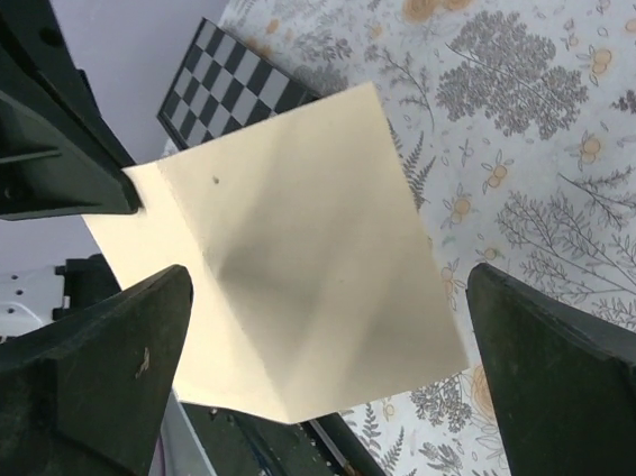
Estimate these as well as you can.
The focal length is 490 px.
| fingertip-to-envelope at (279, 209) distance | 1.0 inches |
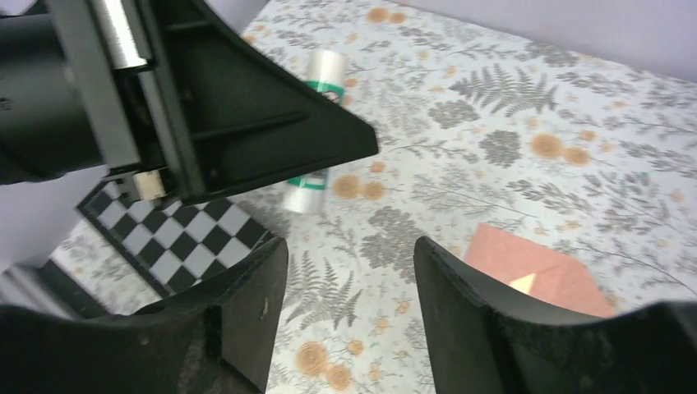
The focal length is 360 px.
| fingertip-to-salmon-pink envelope at (545, 274) distance | 14.7 inches |
